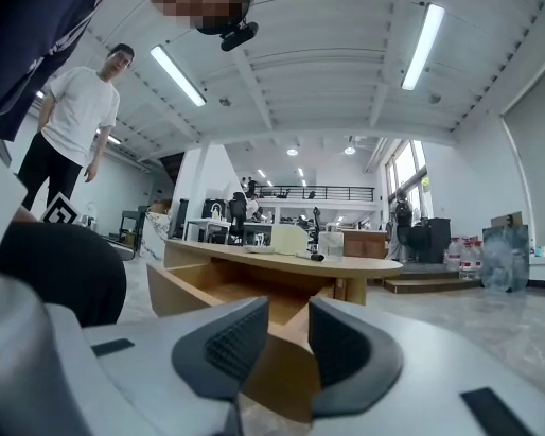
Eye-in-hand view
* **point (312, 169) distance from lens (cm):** 636
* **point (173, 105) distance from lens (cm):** 266
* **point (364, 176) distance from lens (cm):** 565
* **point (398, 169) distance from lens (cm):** 510
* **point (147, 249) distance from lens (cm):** 255
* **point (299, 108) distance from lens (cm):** 262
